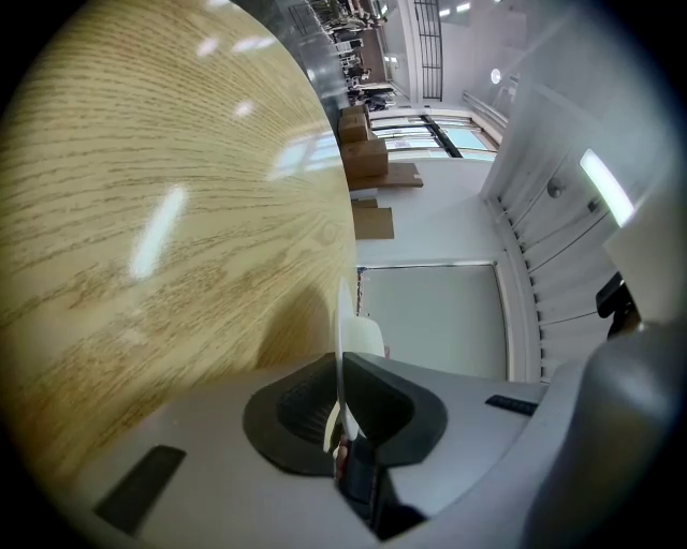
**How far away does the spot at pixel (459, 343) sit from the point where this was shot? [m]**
1.638 m

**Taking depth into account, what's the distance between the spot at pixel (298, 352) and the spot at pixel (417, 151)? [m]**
4.747 m

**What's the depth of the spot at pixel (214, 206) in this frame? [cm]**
6.1 cm

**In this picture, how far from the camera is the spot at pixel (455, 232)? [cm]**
195.7 cm

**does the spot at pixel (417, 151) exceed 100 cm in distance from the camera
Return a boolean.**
true

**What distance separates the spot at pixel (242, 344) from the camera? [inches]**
3.0 in

